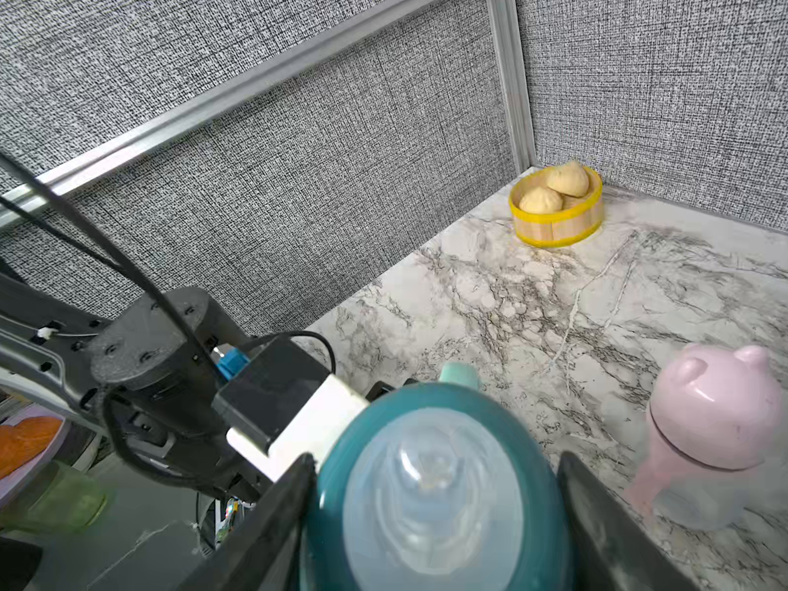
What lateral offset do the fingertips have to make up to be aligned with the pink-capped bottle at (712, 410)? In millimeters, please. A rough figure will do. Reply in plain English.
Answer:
For the fingers to line up with the pink-capped bottle at (712, 410), the hand should shift 164 mm to the right.
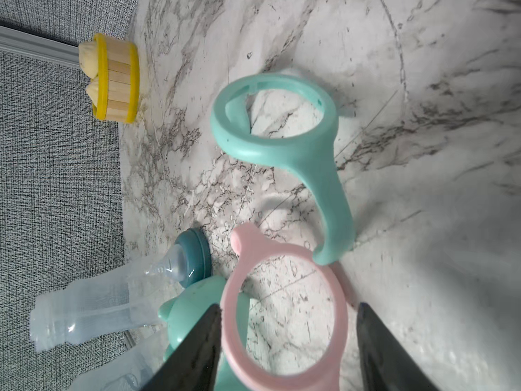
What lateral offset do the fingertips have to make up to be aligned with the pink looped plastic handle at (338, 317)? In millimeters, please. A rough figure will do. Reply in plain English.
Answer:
For the fingers to line up with the pink looped plastic handle at (338, 317), the hand should shift 26 mm to the right.
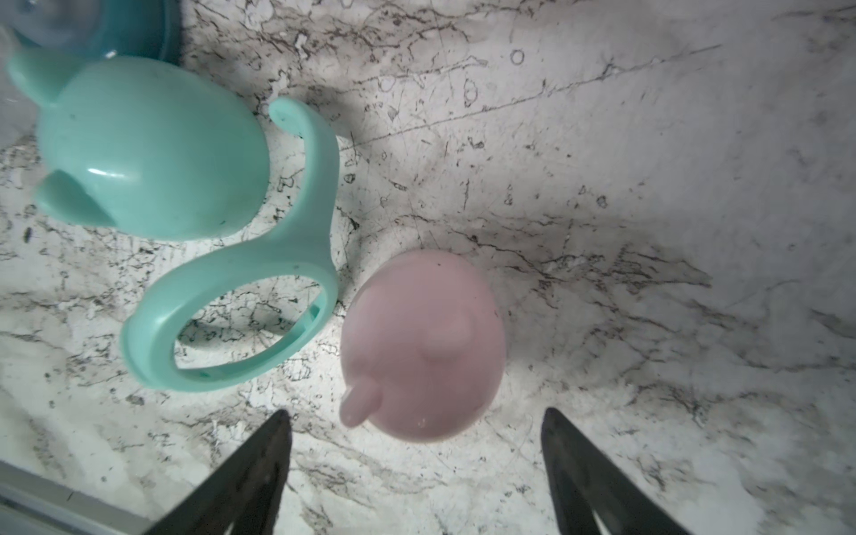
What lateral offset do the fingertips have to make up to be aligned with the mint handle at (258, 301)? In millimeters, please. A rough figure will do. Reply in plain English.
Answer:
For the fingers to line up with the mint handle at (258, 301), the hand should shift 81 mm to the left.
